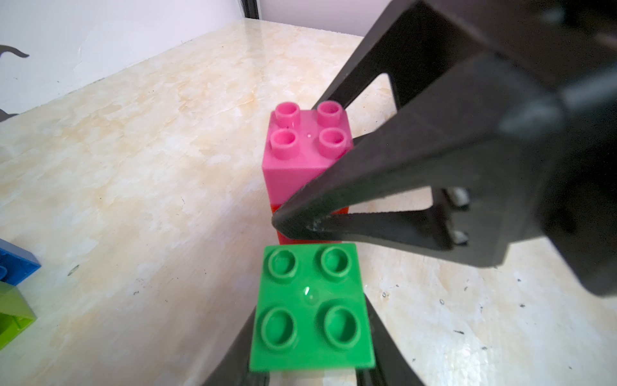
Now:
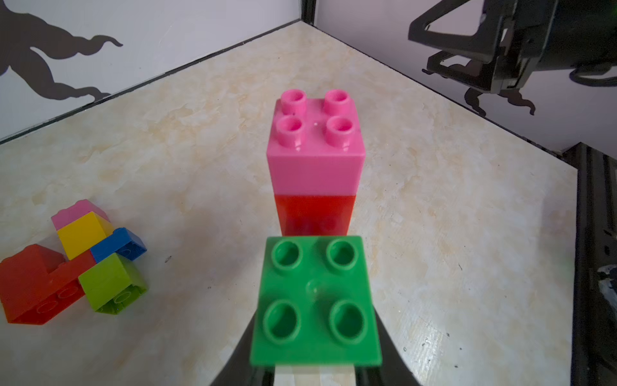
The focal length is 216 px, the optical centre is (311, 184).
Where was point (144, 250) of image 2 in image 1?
[36, 267]
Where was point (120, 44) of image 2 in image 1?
[25, 55]
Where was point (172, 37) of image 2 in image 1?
[94, 45]
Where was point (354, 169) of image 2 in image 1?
moved
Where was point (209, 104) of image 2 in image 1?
[141, 96]
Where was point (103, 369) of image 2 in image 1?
out of view
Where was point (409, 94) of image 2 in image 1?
hidden
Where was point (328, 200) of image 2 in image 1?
moved
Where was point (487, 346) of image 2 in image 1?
[552, 269]
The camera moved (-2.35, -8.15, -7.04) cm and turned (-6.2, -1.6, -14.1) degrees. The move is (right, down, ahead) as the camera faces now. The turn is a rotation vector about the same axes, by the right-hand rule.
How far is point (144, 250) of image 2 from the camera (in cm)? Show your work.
Same point in image 1: (36, 267)
Lens distortion: small
Corrected for the turn = (36, 267) rotated by (6.2, 1.6, 14.1) degrees = (47, 175)
Disparity in x = 47 − 144 = -97 px
Pixels from centre = 47 − 311 = -264 px
Depth = (focal length × move right − pixels from centre × move ahead) / disparity = (216 × (-2.35) − (-264) × (-7.04)) / (-97) = (-507.6 − 1858.56) / (-97) = -2366.16 / (-97) = 24.4 cm
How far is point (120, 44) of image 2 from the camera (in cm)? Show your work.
Same point in image 1: (25, 55)
Lens distortion: small, but non-square pixels can throw off triangulation
Estimated depth ≈ 37.5 cm
